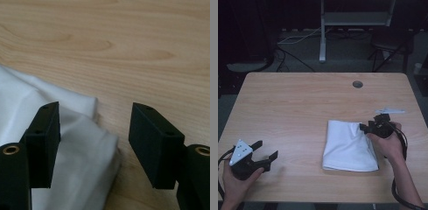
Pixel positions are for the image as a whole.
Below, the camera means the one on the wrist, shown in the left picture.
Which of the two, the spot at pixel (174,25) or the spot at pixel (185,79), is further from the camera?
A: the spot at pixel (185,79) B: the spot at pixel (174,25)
B
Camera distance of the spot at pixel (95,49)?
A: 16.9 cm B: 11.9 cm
A
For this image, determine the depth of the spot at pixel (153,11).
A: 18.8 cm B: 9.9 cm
A
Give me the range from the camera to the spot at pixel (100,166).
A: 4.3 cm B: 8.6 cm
B
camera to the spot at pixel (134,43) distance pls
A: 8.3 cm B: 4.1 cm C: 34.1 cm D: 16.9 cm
D
